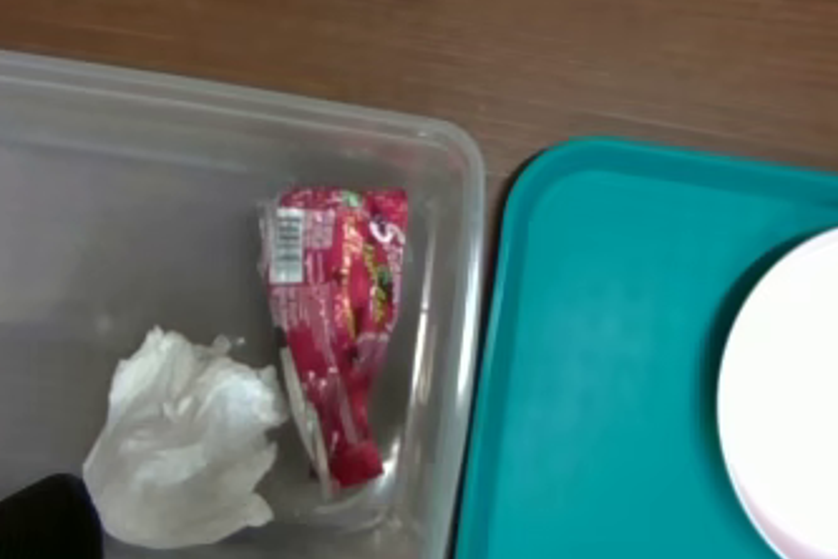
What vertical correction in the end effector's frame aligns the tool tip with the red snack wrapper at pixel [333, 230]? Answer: Down: 3.6 inches.
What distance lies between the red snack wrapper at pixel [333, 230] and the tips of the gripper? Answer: 11.4 inches.
